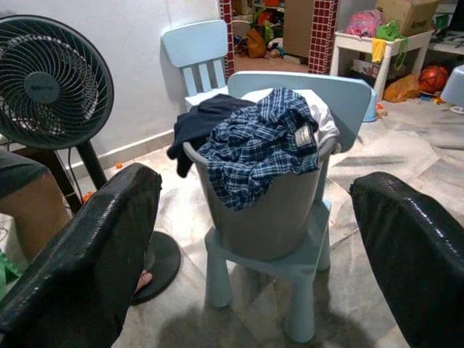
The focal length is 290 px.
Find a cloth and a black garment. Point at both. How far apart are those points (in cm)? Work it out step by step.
Cloth: pixel (264, 141), depth ≈ 52.7 cm
Black garment: pixel (193, 126), depth ≈ 63.5 cm
Offset across the image ≈ 14.8 cm
Depth offset = 63.5 - 52.7 = 10.8 cm
Distance = sqrt(offset across the image^2 + depth offset^2) = sqrt(14.8^2 + 10.8^2) = 18.3 cm
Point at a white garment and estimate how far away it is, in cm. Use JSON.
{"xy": [320, 110], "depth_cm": 64.6}
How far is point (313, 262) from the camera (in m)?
0.72
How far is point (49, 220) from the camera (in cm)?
74.8
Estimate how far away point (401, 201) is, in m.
0.07
